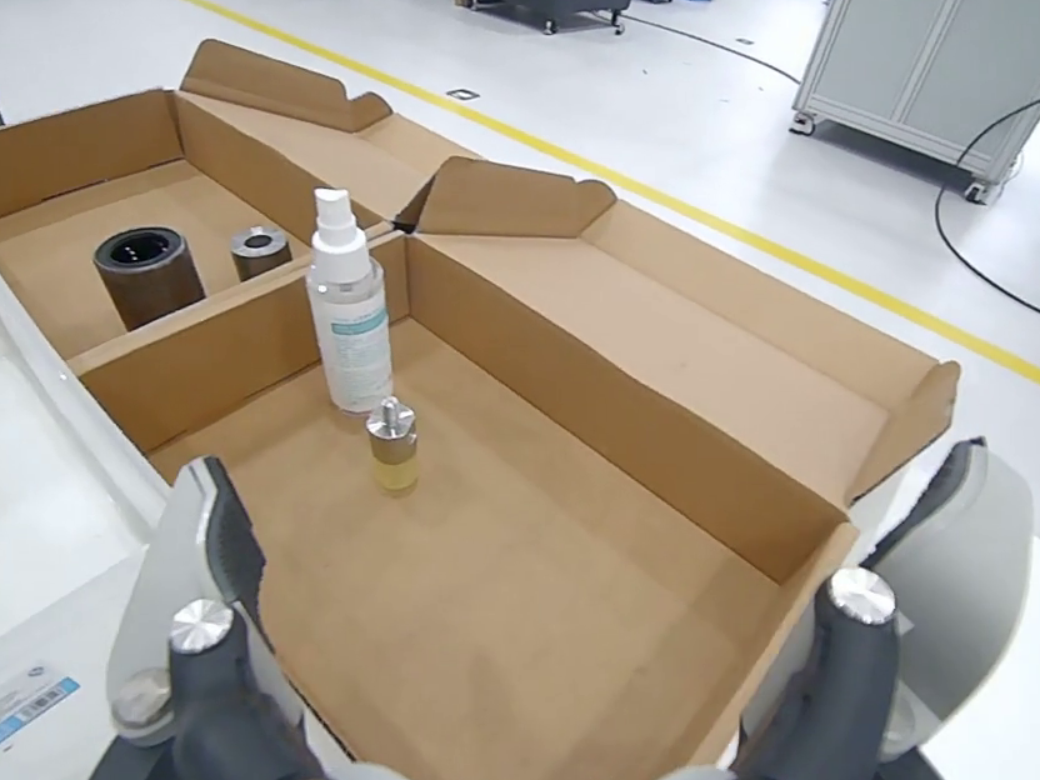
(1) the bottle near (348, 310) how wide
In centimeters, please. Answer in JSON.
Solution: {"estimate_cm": 3.9}
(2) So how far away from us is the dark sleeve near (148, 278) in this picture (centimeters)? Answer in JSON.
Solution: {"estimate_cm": 34.5}
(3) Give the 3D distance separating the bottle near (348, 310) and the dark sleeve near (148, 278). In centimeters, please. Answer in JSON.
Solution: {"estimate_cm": 13.5}
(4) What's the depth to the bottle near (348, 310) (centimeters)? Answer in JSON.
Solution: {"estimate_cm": 31.6}
